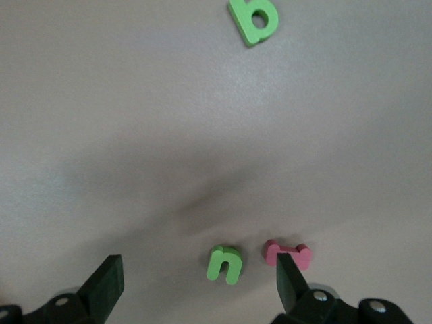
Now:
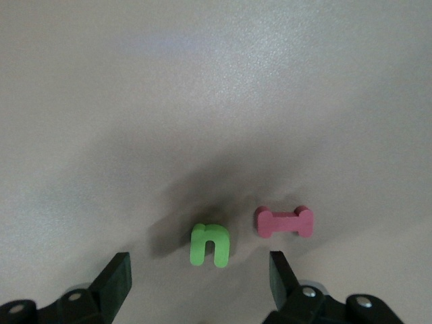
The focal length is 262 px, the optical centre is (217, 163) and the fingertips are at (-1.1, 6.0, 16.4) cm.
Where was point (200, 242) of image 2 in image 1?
[218, 261]
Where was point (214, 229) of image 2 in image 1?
[230, 252]
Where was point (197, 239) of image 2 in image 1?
[216, 258]
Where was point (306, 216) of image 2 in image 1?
[306, 254]
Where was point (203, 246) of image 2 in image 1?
[219, 264]
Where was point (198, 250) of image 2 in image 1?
[214, 268]
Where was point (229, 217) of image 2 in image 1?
[243, 245]
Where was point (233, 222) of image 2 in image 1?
[246, 249]
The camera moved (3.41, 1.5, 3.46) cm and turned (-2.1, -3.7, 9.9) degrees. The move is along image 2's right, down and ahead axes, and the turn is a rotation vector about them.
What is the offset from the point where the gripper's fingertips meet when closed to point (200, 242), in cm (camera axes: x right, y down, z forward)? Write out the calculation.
In image 1: (218, 261)
Lens distortion: small
Corrected for the turn = (218, 261) rotated by (2.1, 3.7, -9.9) degrees = (251, 248)
Parallax in x = 251 - 200 = 51 px
Pixels from centre = 251 - 217 = 34 px
Depth = (focal length * move right - pixels from centre * move ahead) / parallax = (262 * 3.41 - 34 * 3.46) / 51 = (893.42 - 117.64) / 51 = 775.78 / 51 = 15.2 cm
Right of the camera = (x - centre x) * depth / focal length = (200 - 217) * 15.2 / 262 = -1.0 cm
Down from the camera = (y - centre y) * depth / focal length = (242 - 163) * 15.2 / 262 = 4.6 cm
From the fingertips = (right, down, depth) - fingertips = (-1.0, 4.6, 15.2) - (-1.1, 6.0, 16.4) = (0.1, -1.4, -1.2) cm
Between the fingers? maybe
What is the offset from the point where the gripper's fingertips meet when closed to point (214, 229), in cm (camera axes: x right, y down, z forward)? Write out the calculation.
In image 1: (230, 252)
Lens distortion: small
Corrected for the turn = (230, 252) rotated by (2.1, 3.7, -9.9) degrees = (261, 237)
Parallax in x = 261 - 214 = 47 px
Pixels from centre = 261 - 217 = 44 px
Depth = (focal length * move right - pixels from centre * move ahead) / parallax = (262 * 3.41 - 44 * 3.46) / 47 = (893.42 - 152.24) / 47 = 741.18 / 47 = 15.8 cm
Right of the camera = (x - centre x) * depth / focal length = (214 - 217) * 15.8 / 262 = -0.2 cm
Down from the camera = (y - centre y) * depth / focal length = (229 - 163) * 15.8 / 262 = 4.0 cm
From the fingertips = (right, down, depth) - fingertips = (-0.2, 4.0, 15.8) - (-1.1, 6.0, 16.4) = (0.9, -2.0, -0.6) cm
Between the fingers? no
